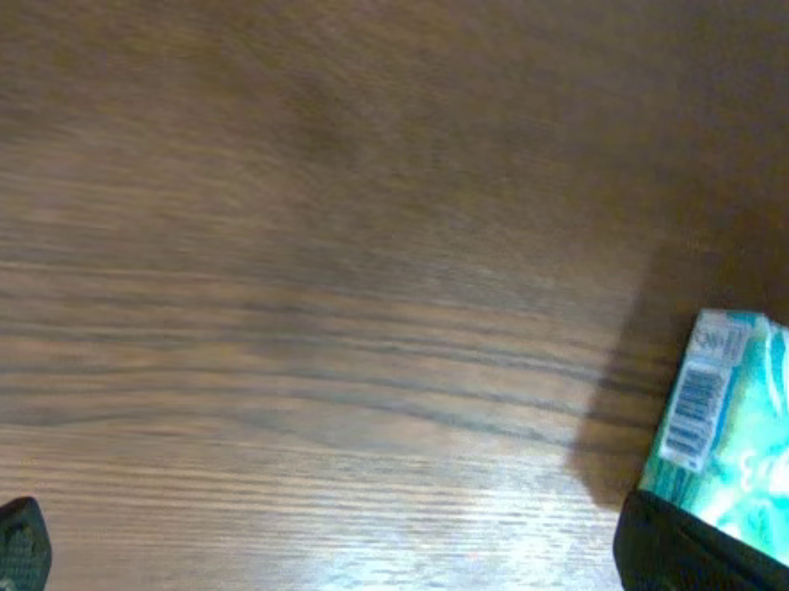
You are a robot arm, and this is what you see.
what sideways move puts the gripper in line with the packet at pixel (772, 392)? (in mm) 125 millimetres right, approximately.
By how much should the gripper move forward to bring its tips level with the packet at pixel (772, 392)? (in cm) Still 6.8 centimetres.
